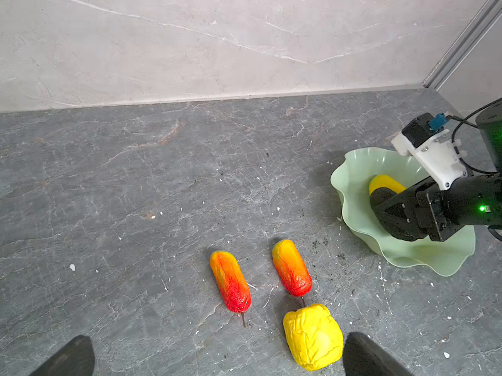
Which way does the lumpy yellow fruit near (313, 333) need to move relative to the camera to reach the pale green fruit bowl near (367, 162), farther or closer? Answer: farther
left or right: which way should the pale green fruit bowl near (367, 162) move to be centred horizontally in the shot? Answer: left
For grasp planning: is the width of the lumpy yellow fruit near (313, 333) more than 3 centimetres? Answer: yes
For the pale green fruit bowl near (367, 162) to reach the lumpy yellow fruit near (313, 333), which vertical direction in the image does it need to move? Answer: down
